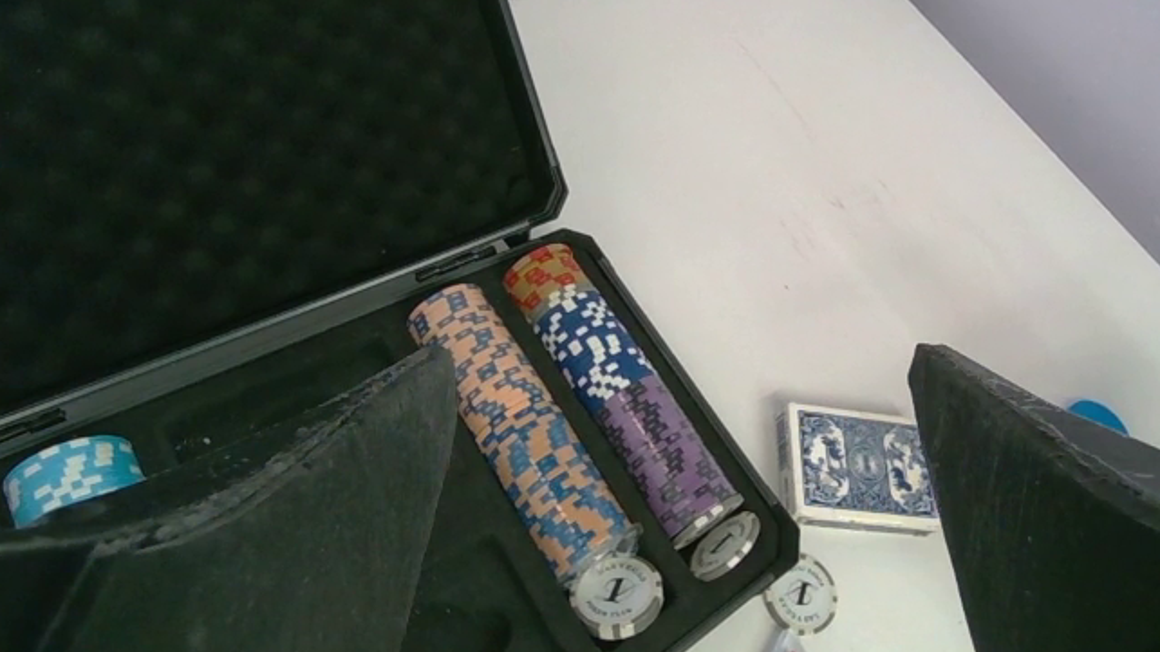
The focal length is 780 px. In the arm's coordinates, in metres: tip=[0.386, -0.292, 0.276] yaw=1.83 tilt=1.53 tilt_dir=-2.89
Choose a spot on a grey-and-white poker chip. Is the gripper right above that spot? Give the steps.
Grey-and-white poker chip: at (617, 593)
Spot straight below the gripper: (533, 622)
Error right in the picture ≈ 0.034 m
Error up in the picture ≈ 0.014 m
Picture right, in the arm's axes = (cos(yaw), sin(yaw)) = (cos(1.83), sin(1.83)) = (-0.256, 0.967)
Picture up, in the arm's axes = (-sin(yaw), cos(yaw)) = (-0.967, -0.256)
Move = error right × picture right + error up × picture up = 0.034 × (-0.256, 0.967) + 0.014 × (-0.967, -0.256) = (-0.022, 0.029) m
New position = tip + move = (0.386, -0.292) + (-0.022, 0.029) = (0.364, -0.263) m
Distance to move = √((-0.022)² + 0.029²) = 0.036 m
Lined up (within 0.02 m)? 0.036 ≥ 0.02, so no
